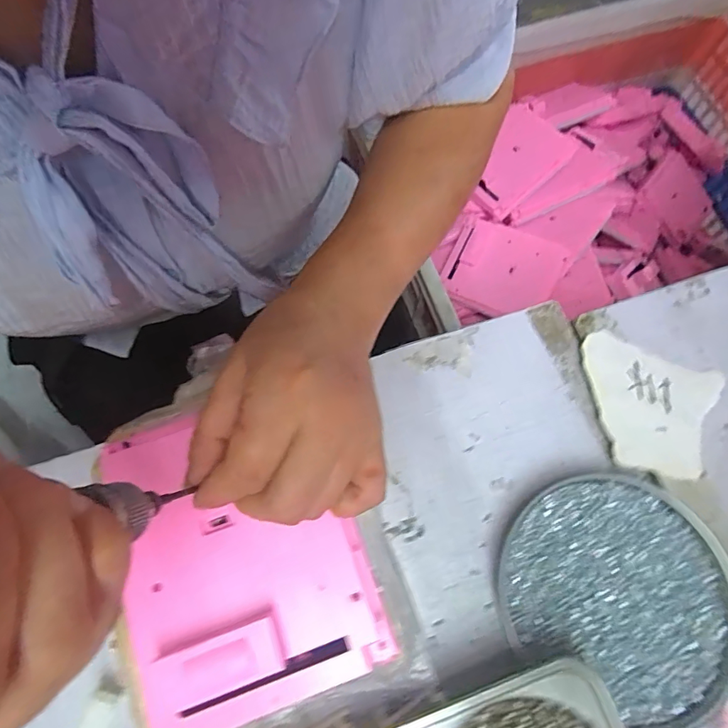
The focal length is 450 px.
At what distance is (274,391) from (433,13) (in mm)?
204

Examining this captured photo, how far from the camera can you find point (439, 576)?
290mm

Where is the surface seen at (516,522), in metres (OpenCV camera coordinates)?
(0.100, 0.105, 0.297)

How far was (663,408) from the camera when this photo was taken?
1.053 feet

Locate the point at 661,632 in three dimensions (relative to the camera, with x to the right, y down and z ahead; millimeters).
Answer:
(178, 162, 274)

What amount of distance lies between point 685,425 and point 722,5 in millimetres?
1046

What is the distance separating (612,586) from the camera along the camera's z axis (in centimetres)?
28.2

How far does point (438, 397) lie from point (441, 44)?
0.214 meters

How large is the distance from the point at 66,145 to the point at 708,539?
0.397 metres

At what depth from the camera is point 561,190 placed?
781 mm

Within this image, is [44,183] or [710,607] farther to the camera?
[710,607]

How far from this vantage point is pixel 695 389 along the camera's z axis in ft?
1.067

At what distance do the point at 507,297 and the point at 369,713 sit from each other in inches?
21.95

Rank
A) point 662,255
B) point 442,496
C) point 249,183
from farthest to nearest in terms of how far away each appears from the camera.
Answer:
point 662,255 > point 442,496 > point 249,183

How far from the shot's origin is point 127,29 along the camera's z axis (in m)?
0.168

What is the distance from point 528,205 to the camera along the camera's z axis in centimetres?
81.2

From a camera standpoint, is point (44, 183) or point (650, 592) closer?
point (44, 183)

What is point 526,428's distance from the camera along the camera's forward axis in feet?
1.064

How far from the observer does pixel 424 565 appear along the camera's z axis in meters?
0.292

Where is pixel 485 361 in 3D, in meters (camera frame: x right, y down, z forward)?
(0.091, -0.001, 0.338)

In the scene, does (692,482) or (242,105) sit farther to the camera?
(692,482)

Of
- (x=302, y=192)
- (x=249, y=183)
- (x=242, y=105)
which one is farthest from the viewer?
(x=302, y=192)

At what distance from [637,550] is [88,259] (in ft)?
1.158
